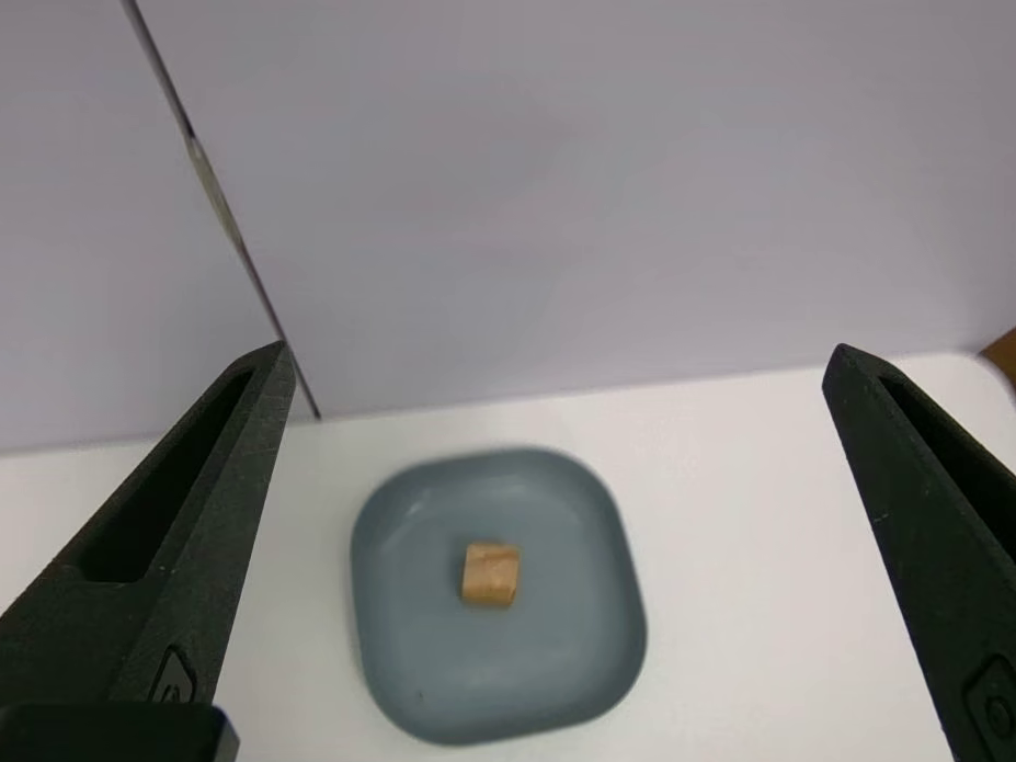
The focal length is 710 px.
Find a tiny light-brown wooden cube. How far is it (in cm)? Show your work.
Position in the image: (492, 557)
Endpoints: (487, 604), (493, 543)
Apparent span = √((493 − 487)² + (604 − 543)²) = 61 px
Real span ≈ 2.9 cm
Distance = focal length × real span ÷ apparent span = 710 × 2.9 ÷ 61 = 33.8 cm
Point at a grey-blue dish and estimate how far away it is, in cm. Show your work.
Position in the image: (482, 675)
Endpoints: (472, 456), (519, 734)
Apparent span = √((519 − 472)² + (734 − 456)²) = 282 px
Real span ≈ 13.7 cm
Distance = focal length × real span ÷ apparent span = 710 × 13.7 ÷ 282 = 34.5 cm
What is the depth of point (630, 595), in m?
0.350
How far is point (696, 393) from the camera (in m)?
0.422
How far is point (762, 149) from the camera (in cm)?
24.7
